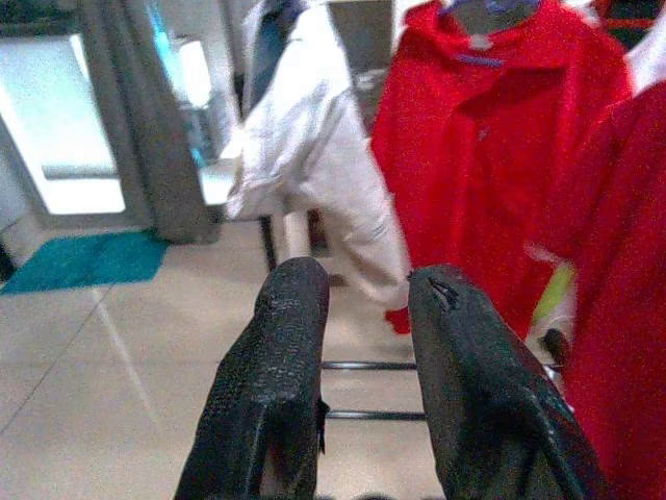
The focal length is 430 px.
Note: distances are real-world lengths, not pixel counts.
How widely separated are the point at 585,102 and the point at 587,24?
0.280 ft

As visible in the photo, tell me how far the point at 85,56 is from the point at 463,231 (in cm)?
117.4

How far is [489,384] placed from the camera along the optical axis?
62mm

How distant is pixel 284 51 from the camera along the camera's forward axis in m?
0.51

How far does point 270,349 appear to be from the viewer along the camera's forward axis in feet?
0.21

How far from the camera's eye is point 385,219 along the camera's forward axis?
60.8cm

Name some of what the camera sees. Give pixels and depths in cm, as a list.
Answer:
- white shirt [312,156]: 56.2 cm

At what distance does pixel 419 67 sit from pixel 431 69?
0.02 m

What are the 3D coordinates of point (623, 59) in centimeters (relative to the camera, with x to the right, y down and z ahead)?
(31.7, -20.9, 46.7)

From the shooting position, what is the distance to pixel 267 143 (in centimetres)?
53.9

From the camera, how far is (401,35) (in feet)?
2.12

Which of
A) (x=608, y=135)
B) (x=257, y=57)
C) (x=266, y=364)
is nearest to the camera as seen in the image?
(x=266, y=364)

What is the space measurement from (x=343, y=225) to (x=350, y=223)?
18 millimetres

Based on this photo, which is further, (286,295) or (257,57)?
(257,57)

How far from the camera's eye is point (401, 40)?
652mm

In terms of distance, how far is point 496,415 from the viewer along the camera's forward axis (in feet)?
0.20

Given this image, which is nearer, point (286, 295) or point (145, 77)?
point (286, 295)

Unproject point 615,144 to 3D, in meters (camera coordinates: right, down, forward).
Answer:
(0.259, -0.098, 0.393)
